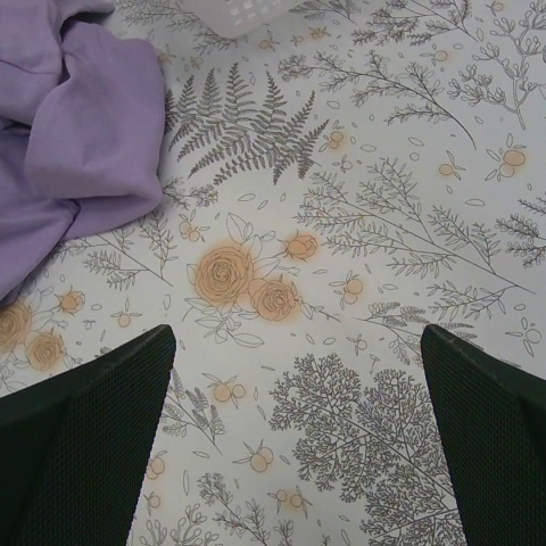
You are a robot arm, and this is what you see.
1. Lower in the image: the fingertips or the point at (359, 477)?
the point at (359, 477)
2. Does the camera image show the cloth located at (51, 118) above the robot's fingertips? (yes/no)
yes
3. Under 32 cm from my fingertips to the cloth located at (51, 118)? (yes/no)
yes
